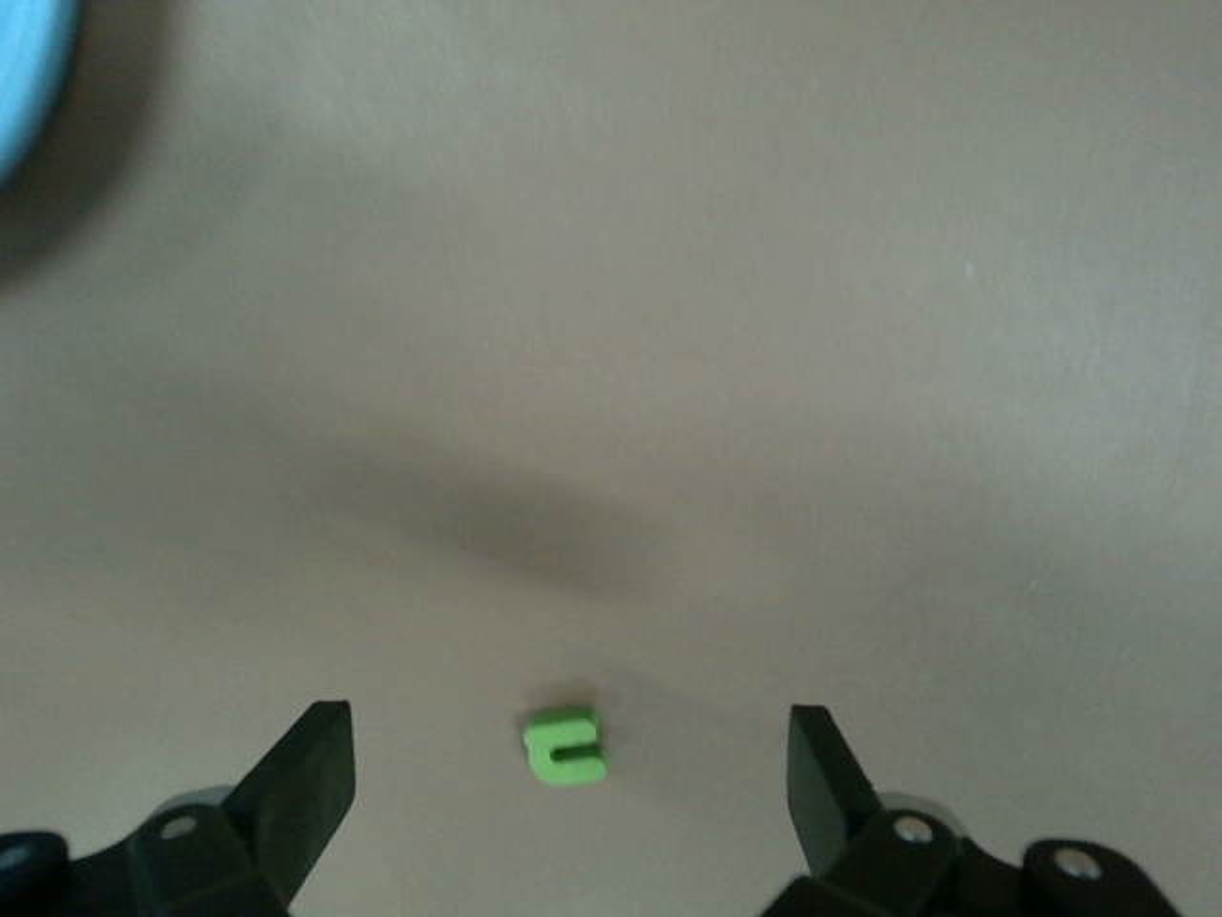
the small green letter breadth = 2 centimetres
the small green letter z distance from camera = 24 centimetres
